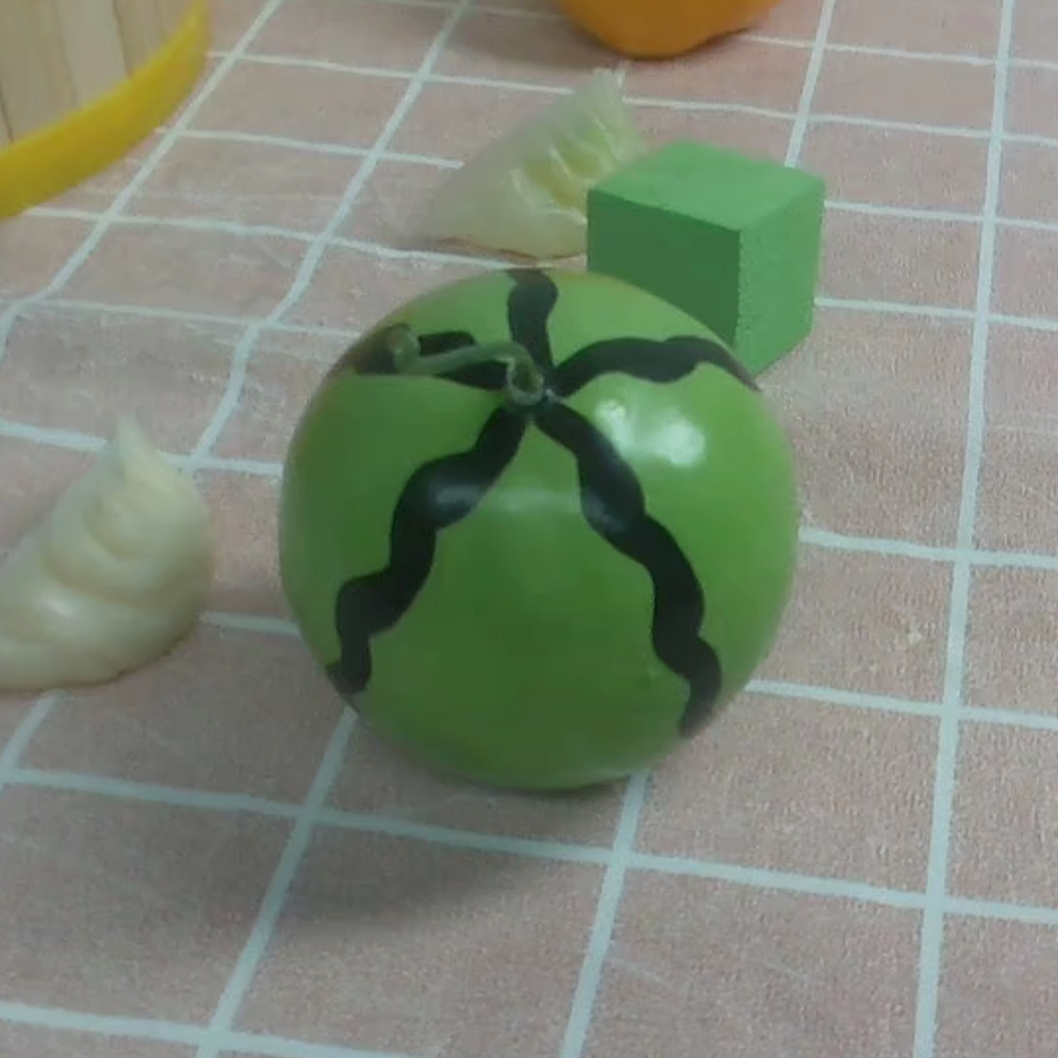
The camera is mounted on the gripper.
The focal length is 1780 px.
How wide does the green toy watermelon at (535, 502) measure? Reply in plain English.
The width of the green toy watermelon at (535, 502) is 7.1 cm.
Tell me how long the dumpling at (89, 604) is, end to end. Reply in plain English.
Tip to tip, the dumpling at (89, 604) measures about 4.4 cm.
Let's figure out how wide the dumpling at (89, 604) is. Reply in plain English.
The dumpling at (89, 604) measures 2.8 cm across.
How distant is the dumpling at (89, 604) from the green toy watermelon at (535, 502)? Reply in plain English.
As the crow flies, the green toy watermelon at (535, 502) to the dumpling at (89, 604) is 9.7 cm.
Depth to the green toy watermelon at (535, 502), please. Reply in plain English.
In this image, the depth of the green toy watermelon at (535, 502) is roughly 22.7 cm.
